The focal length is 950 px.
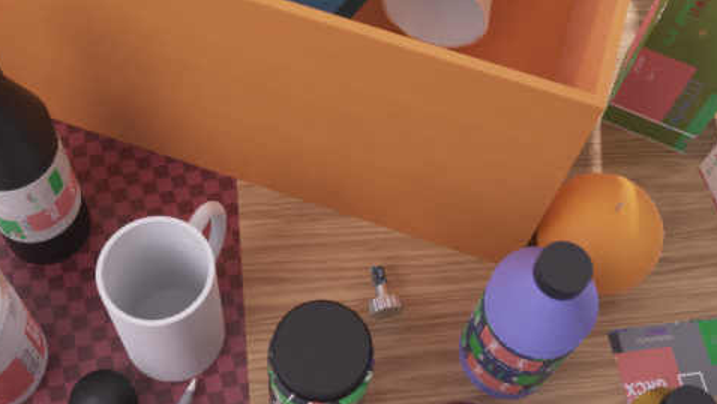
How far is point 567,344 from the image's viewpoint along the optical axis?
546mm

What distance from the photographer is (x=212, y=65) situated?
1.881 ft

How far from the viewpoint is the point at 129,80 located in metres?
0.623

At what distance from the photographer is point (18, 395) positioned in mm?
603

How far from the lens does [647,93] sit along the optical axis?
0.697 m

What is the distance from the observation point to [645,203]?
63.5cm

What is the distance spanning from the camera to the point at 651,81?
68.4cm

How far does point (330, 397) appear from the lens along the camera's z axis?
0.514 metres

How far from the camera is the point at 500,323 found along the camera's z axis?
0.551 m
